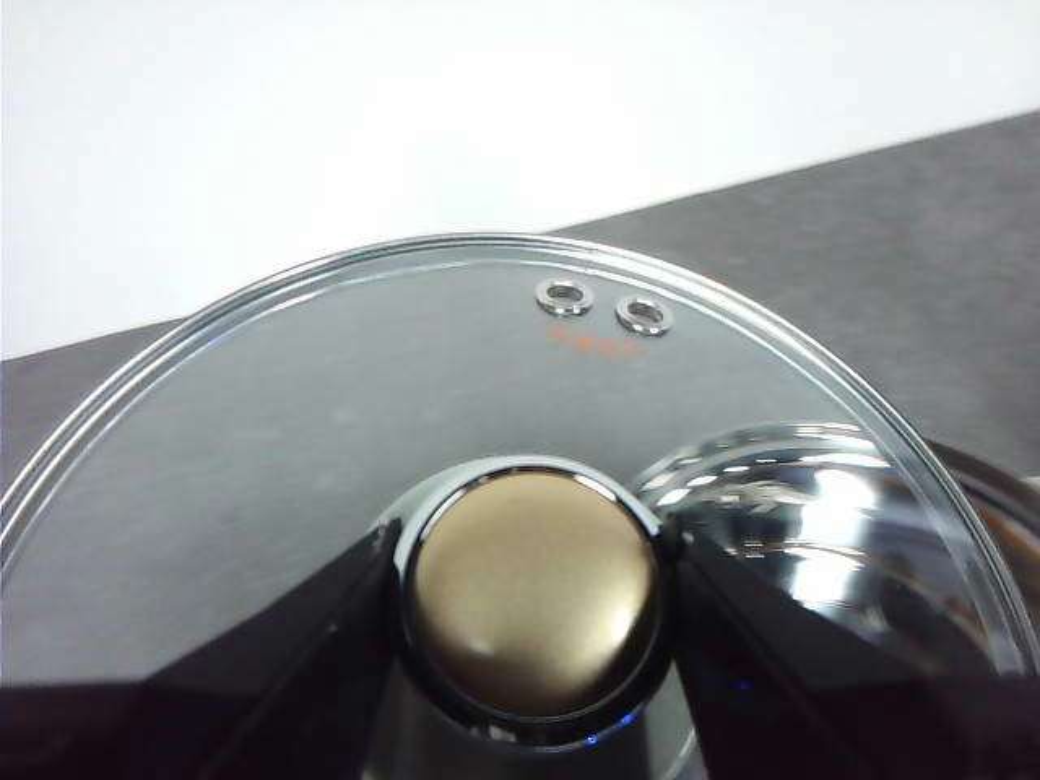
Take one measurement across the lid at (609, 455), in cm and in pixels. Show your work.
Real span: about 20.3 cm
Edges: (30, 463), (929, 452)
Span in pixels = sqrt((929 - 30)^2 + (463 - 452)^2) = 899 px
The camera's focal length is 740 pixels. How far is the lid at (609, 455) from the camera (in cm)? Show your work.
Distance from the camera = focal length * real span / span in pixels = 740 * 20.3 / 899 = 16.7 cm
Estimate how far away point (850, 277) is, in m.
0.697
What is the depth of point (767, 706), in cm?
8.3
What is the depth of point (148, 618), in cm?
14.6
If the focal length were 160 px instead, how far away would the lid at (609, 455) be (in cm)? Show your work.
Distance from the camera = focal length * real span / span in pixels = 160 * 20.3 / 899 = 3.6 cm
